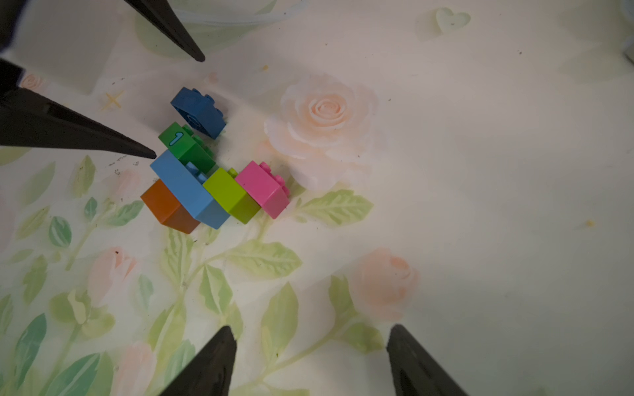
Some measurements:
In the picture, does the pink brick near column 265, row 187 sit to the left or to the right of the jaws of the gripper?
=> Left.
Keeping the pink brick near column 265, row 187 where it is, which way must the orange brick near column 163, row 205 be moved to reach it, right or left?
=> Right.
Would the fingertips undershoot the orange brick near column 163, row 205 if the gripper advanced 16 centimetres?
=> No.
